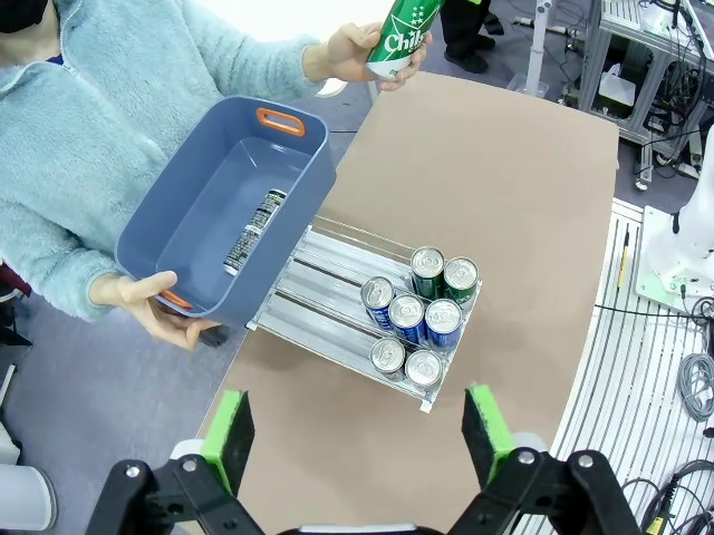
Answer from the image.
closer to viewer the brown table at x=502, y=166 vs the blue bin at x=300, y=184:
the blue bin
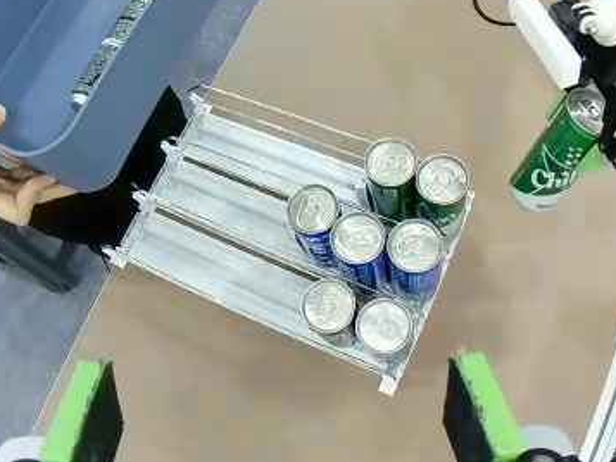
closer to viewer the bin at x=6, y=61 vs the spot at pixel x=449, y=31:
the bin at x=6, y=61
